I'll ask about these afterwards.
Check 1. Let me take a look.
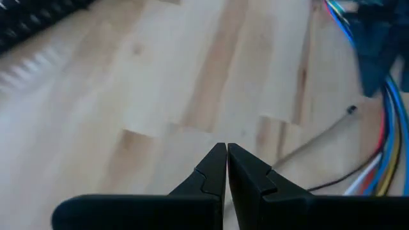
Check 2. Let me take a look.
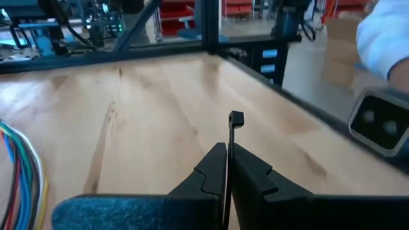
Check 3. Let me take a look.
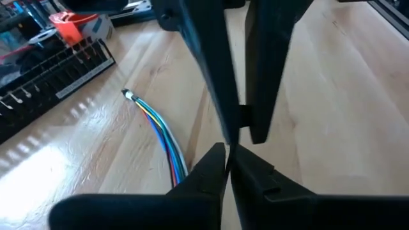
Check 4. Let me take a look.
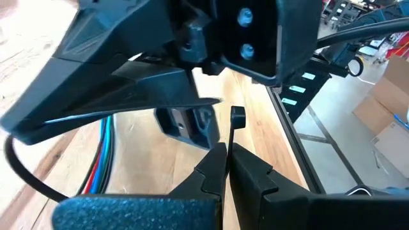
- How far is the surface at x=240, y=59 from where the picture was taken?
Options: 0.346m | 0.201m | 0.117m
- 0.117m
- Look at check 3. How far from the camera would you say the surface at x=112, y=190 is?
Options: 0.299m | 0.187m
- 0.187m
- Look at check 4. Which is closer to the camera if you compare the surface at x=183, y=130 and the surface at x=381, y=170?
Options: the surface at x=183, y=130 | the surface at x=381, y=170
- the surface at x=183, y=130
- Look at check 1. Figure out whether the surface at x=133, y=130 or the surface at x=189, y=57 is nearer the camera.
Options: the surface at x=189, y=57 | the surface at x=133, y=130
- the surface at x=133, y=130
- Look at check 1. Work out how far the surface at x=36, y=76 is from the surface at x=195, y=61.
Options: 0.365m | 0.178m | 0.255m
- 0.178m
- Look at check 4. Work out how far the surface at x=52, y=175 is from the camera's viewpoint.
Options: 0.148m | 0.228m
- 0.148m
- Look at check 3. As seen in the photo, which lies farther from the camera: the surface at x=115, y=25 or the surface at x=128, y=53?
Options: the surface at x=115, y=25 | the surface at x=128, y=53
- the surface at x=115, y=25
